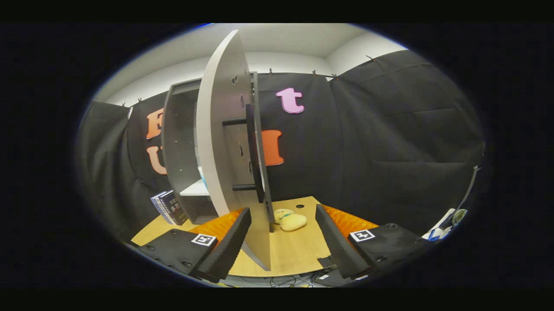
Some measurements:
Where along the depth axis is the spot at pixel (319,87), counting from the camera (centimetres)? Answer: 111.4
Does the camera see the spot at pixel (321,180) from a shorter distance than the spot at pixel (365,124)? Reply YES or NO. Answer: NO
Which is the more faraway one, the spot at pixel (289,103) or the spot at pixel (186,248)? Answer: spot at pixel (289,103)
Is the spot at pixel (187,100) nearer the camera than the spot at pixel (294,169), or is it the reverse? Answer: spot at pixel (187,100)
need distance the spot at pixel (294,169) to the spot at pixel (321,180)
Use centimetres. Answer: 27.3
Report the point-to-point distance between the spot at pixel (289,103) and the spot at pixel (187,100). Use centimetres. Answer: 79.3
